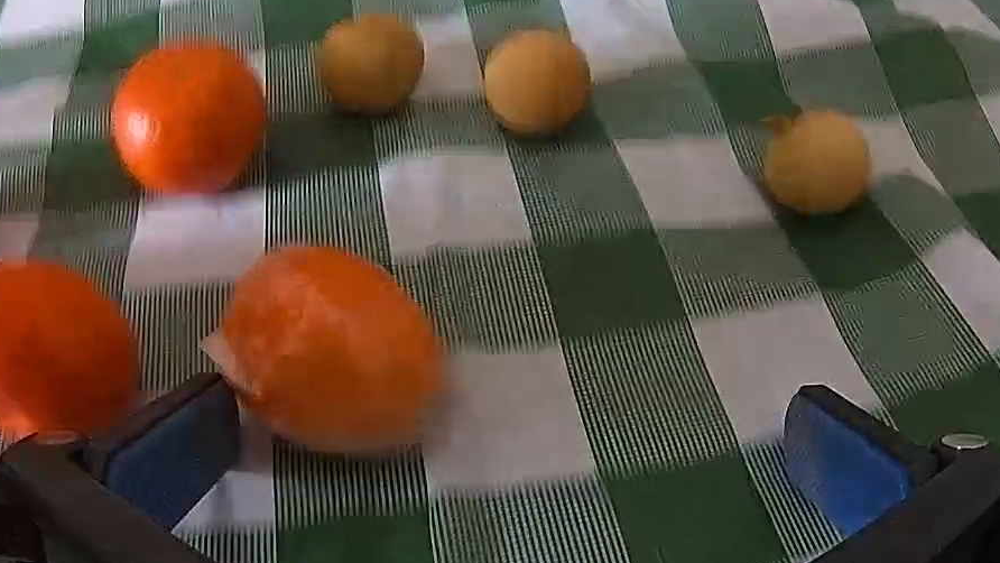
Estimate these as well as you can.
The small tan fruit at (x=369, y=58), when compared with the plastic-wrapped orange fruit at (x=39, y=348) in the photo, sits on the right.
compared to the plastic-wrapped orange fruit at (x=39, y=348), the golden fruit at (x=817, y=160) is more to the right in this shot.
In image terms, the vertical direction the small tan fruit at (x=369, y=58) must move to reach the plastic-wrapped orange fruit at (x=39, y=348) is down.
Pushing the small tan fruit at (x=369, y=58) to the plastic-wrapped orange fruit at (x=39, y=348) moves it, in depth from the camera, closer
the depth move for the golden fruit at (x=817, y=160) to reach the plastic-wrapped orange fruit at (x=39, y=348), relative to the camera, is closer
